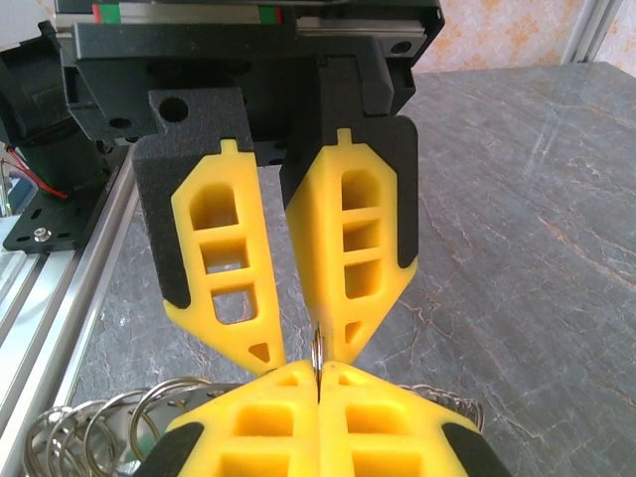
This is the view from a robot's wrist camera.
Query: If you measured from the camera, would point [451, 248] or point [311, 83] be closer?
Result: Point [311, 83].
Query: If you measured from the camera, would point [419, 95] or point [270, 316] be closer?
Result: Point [270, 316].
Query: If you measured from the camera, would point [213, 144] or point [477, 257] be closer?
Result: Point [213, 144].
Query: How much distance separates the camera from point [94, 371]? Roughly is fine.
Result: 26 cm.
